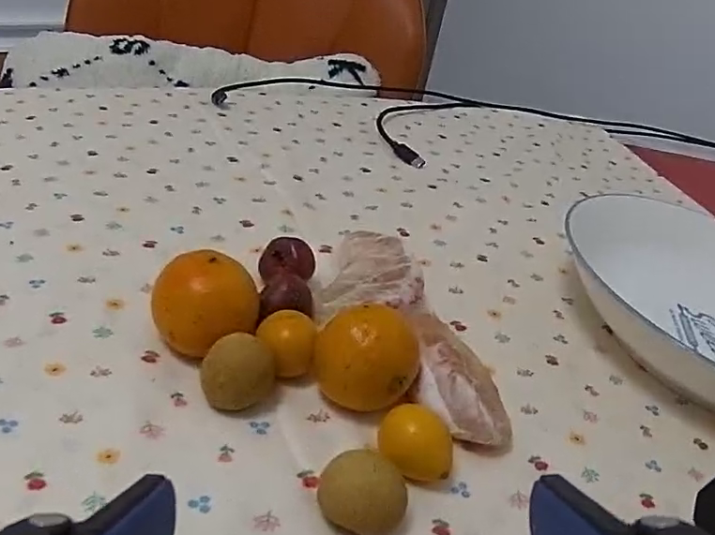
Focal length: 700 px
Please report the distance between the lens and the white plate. It's 38.6 centimeters away.
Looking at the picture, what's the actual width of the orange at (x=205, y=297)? It measures about 4.0 centimeters.
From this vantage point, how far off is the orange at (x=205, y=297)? Close to 25.1 centimeters.
